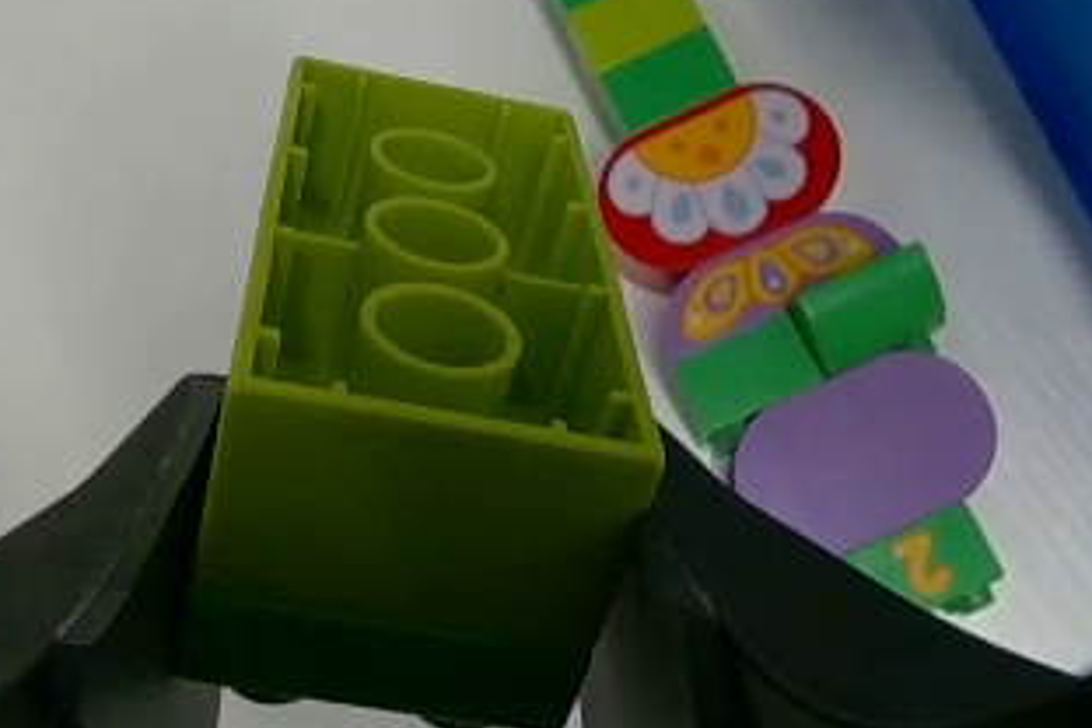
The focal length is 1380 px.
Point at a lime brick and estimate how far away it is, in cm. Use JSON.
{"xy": [652, 8], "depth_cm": 36.4}
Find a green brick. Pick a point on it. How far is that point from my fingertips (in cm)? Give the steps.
Where the fingertips would meet: at (398, 416), depth: about 14.9 cm
Green brick: at (684, 75), depth: about 35.8 cm
Ahead = object depth - fingertip depth = 35.8 - 14.9 = 20.9 cm
Right of the fingertips: about 7.0 cm
Down from the fingertips: about -5.8 cm
Distance = sqrt(ahead^2 + right^2 + down^2) = sqrt(20.9^2 + 7.0^2 + (-5.8)^2) = 22.8 cm
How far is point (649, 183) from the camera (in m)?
0.35
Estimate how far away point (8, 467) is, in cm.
39.0
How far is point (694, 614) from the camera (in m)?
0.09
